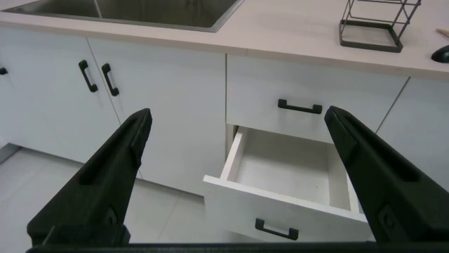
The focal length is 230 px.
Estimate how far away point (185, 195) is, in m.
1.040
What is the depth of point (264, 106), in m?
0.585
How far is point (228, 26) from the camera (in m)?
0.588
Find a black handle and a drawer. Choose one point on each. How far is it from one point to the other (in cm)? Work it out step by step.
Black handle: at (293, 232), depth: about 54.1 cm
Drawer: at (265, 81), depth: about 53.8 cm
Offset in the image plane: about 35.9 cm
Depth offset = 54.1 - 53.8 = 0.3 cm
Total distance = sqrt(offset in the image plane^2 + depth offset^2) = sqrt(35.9^2 + 0.3^2) = 35.9 cm
